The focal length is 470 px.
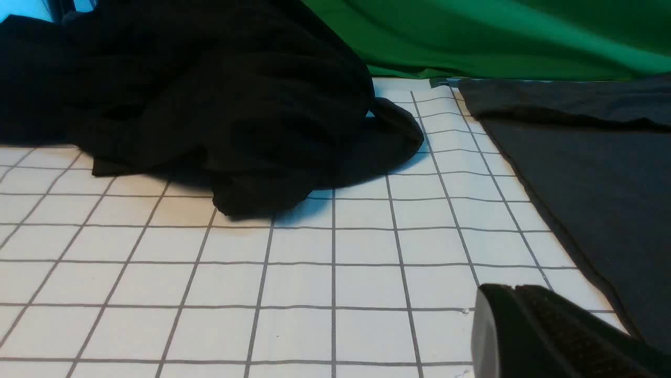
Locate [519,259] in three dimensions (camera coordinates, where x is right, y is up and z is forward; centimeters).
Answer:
(13.4, -4.7, 35.0)

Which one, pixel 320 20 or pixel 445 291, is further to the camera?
pixel 320 20

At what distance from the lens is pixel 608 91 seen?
21.51 inches

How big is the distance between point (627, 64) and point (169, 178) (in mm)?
553

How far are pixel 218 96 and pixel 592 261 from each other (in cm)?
31.6

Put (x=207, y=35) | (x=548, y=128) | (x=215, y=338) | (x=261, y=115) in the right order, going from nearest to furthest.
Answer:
(x=215, y=338) < (x=261, y=115) < (x=207, y=35) < (x=548, y=128)

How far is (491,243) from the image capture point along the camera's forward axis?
363 millimetres

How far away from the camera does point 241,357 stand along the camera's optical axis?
10.91 inches

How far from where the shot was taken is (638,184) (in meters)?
0.43

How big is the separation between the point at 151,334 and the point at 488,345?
25.0 centimetres

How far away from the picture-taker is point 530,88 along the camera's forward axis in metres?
0.55

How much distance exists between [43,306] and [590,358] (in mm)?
324

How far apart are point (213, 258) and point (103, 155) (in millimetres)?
165

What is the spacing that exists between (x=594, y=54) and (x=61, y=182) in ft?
1.97

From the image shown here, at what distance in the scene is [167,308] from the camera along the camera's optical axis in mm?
306

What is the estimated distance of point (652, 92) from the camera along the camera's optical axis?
1.797 feet

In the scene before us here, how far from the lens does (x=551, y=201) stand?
405mm

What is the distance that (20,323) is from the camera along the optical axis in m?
0.29

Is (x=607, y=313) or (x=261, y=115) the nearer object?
(x=607, y=313)

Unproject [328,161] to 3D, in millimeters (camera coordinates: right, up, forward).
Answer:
(-7, 28, 400)

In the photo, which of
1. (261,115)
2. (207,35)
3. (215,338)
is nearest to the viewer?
(215,338)

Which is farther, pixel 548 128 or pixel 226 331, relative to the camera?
pixel 548 128

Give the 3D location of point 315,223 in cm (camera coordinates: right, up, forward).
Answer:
(-1.7, -2.3, 37.8)
